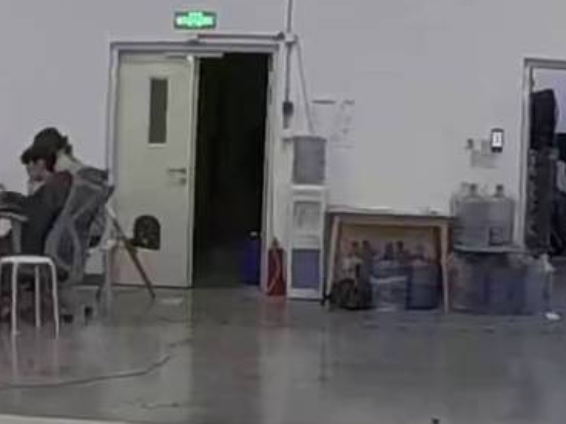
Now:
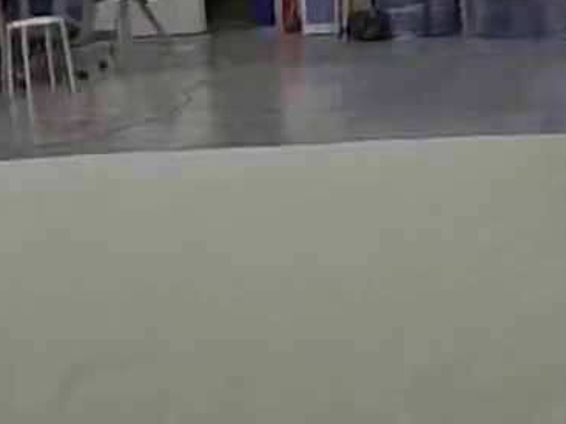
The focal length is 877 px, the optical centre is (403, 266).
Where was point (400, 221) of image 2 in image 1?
out of view
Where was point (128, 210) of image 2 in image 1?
out of view
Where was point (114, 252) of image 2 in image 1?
out of view
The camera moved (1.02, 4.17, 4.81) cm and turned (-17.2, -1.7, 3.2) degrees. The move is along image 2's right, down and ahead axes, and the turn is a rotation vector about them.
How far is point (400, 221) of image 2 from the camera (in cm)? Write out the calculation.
Match in image 1: out of view, so can't triangulate
Estimated depth ~ 102.0 cm
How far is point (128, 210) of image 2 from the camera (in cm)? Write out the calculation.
Match in image 1: out of view, so can't triangulate
Estimated depth ~ 108.1 cm
